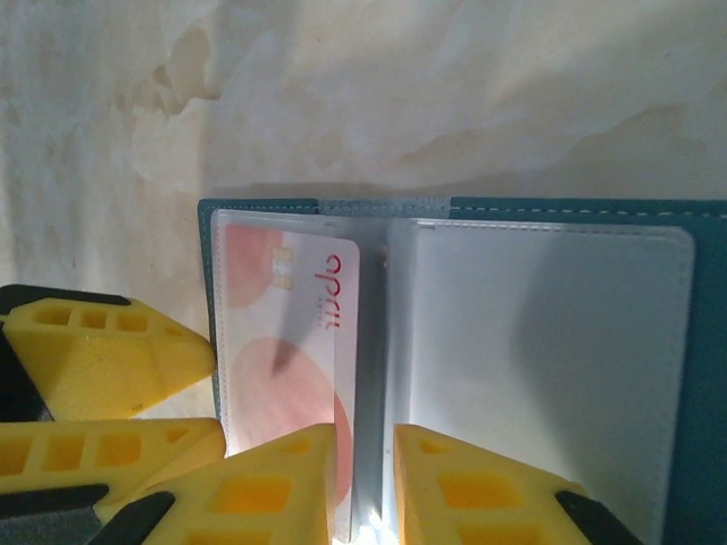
<question>With 9 centimeters more along my pointing direction, would I still be short of the thin credit card seen at <286, 286>?</question>
<answer>no</answer>
<question>For the thin credit card seen at <286, 286>, what's the left/right correction for the gripper in cm? Tell me briefly.</question>
<answer>Best guess: 2 centimeters to the left.</answer>
<question>Find the distance between the card holder seen at <531, 340> and the camera. Report lengths in cm. Tell me briefly.</question>
<answer>Maybe 10 centimeters.</answer>
<question>How far must the arm move sideways so the gripper is aligned with the card holder seen at <531, 340> in cm? Reply in plain English.</question>
<answer>For the card holder seen at <531, 340>: 4 centimeters to the right.</answer>
<question>Looking at the wrist camera feed, what's the up/down separation between the card holder seen at <531, 340> and the gripper's pointing line in cm? Tell me briefly.</question>
<answer>A correction of 2 centimeters up.</answer>
